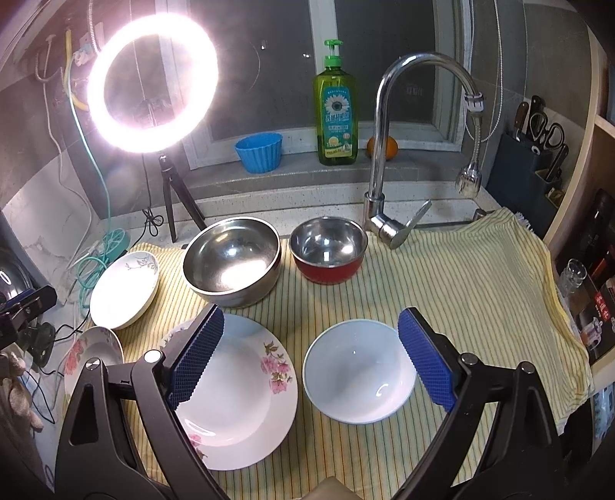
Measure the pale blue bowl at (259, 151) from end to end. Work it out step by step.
True span ≈ 9.3 cm
Edges: (240, 158), (281, 148)
Span in the image = sqrt((281 - 240)^2 + (158 - 148)^2) = 42 px
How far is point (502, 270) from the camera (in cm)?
31.6
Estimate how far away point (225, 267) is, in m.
0.346
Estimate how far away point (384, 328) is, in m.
0.228
